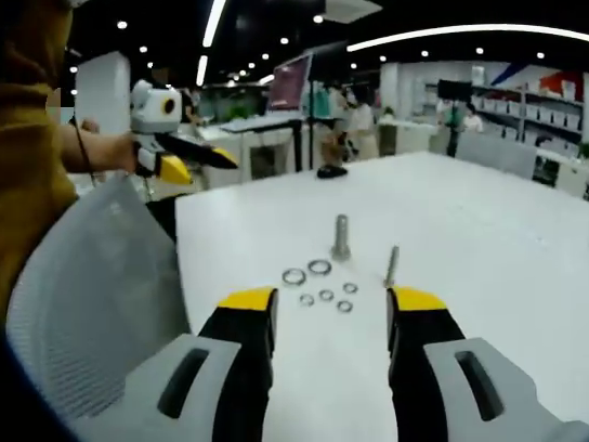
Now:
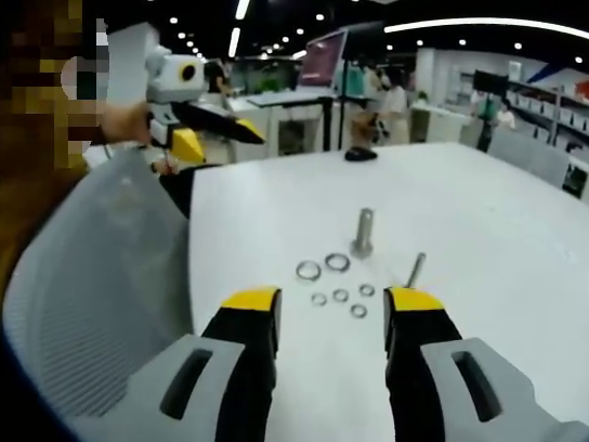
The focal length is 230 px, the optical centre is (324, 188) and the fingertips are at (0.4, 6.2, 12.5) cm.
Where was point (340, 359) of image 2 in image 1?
[333, 351]
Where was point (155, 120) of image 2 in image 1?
[143, 149]
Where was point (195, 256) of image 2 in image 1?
[186, 273]
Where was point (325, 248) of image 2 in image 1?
[307, 256]
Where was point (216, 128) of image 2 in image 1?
[195, 156]
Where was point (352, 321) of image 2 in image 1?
[339, 316]
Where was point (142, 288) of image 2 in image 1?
[132, 315]
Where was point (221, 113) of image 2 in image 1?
[197, 142]
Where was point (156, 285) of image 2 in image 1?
[146, 312]
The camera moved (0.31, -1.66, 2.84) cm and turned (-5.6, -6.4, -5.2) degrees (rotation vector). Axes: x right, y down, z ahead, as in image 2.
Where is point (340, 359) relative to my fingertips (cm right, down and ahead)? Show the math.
In image 1: (333, 351)
Lens distortion: too large to triangulate
Depth by eye ≈ 16.9 cm
Right of the camera ≈ 1.5 cm
Down from the camera ≈ 15.6 cm
Offset = (right, down, depth) − fingertips = (1.5, 15.6, 16.9) − (0.4, 6.2, 12.5) = (1.1, 9.4, 4.4) cm
Is that point where the fingertips would close? no
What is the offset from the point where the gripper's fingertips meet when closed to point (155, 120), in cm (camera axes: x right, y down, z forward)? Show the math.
In image 1: (143, 149)
Lens distortion: too large to triangulate
Depth by eye ≈ 21.5 cm
Right of the camera ≈ -20.5 cm
Down from the camera ≈ -8.3 cm
Offset = (right, down, depth) − fingertips = (-20.5, -8.3, 21.5) − (0.4, 6.2, 12.5) = (-20.9, -14.5, 9.0) cm
Is that point where the fingertips would close? no
